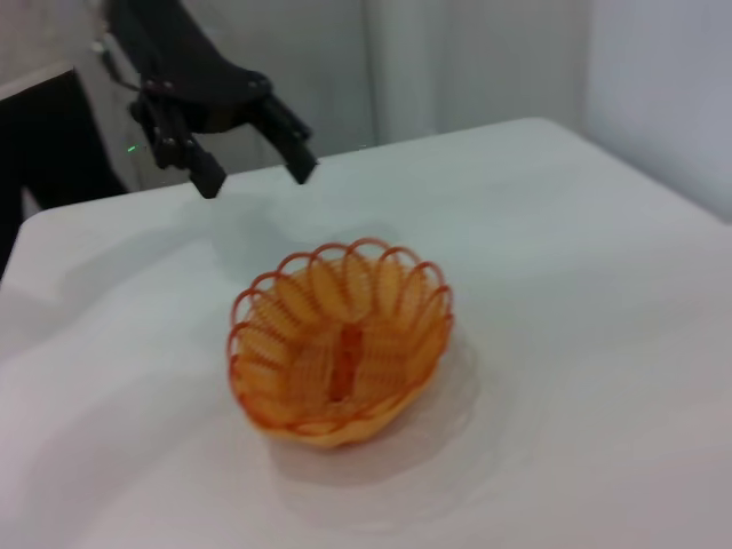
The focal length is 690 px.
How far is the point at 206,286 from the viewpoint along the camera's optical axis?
56.6 cm

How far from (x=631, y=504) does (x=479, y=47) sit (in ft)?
2.770

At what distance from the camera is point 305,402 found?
0.420m

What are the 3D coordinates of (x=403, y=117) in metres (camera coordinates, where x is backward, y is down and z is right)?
(-1.527, -0.350, 0.064)

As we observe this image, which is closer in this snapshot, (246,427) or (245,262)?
(246,427)

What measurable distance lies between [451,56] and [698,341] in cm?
82.9

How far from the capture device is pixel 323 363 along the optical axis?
452 mm

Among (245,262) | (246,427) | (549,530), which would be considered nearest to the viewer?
(549,530)

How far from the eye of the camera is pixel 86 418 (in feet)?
1.450

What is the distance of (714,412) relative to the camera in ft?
1.358

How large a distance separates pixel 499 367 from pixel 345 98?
1472 mm

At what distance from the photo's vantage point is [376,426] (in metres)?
0.377

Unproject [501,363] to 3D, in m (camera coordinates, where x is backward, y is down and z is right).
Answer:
(-0.462, 0.058, 0.085)

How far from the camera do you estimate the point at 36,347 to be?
51.0 cm

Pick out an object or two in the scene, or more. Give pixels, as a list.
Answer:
- basket (341,344)

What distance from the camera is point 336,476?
389mm

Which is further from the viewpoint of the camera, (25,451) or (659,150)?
(659,150)

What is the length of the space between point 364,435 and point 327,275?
14.7cm
